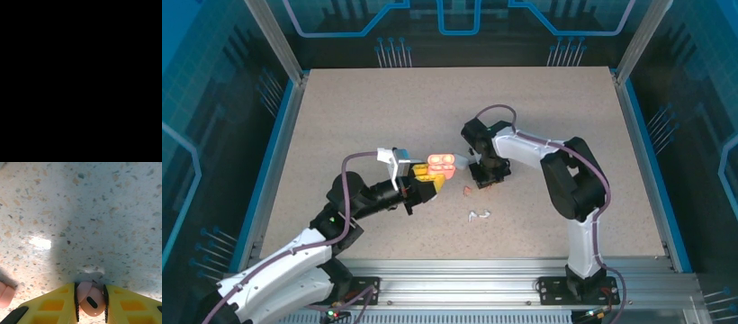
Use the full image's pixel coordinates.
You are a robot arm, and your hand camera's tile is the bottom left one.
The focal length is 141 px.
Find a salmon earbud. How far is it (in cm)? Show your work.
Location: (90, 298)
Opposite edges: (77, 287), (103, 311)
Apparent size = √((103 - 77)² + (311 - 287)²) = 35 px
Actual size ≈ 2.0 cm
Depth = focal length × actual size / apparent size = 141 × 2.0 / 35 = 8.1 cm
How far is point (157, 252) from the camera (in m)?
0.082
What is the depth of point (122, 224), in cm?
7.5
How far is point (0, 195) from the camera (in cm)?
6.9
